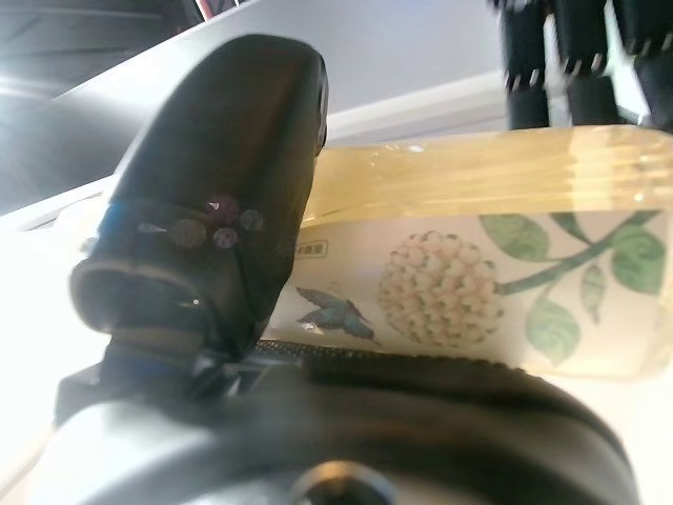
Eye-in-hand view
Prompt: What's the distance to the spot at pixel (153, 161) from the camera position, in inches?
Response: 2.2

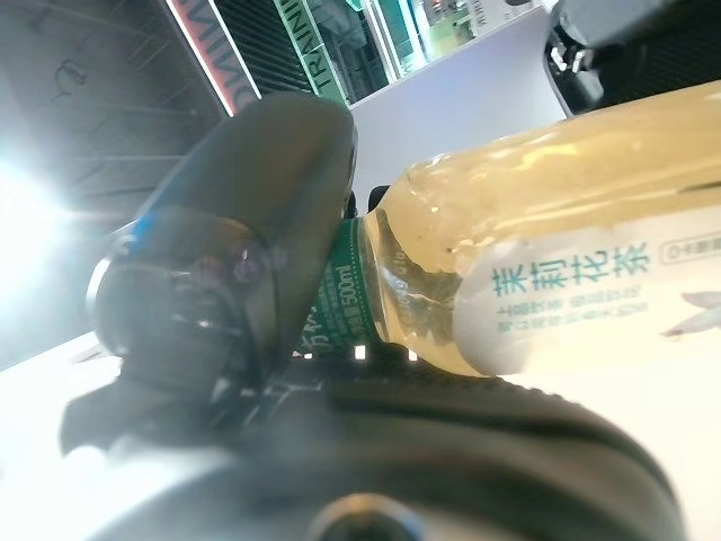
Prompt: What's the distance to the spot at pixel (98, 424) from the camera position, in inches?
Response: 2.0

